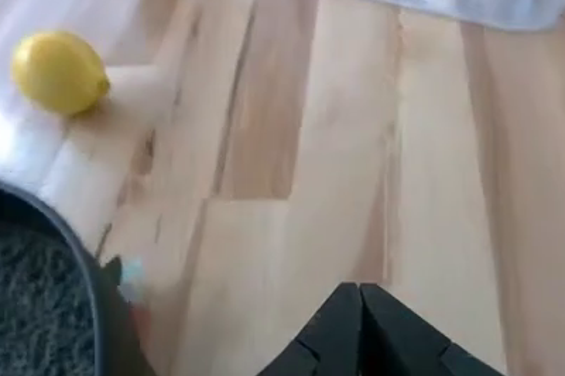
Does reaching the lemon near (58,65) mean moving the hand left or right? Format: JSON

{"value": "left"}

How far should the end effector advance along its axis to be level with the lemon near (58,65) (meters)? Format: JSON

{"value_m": 0.155}

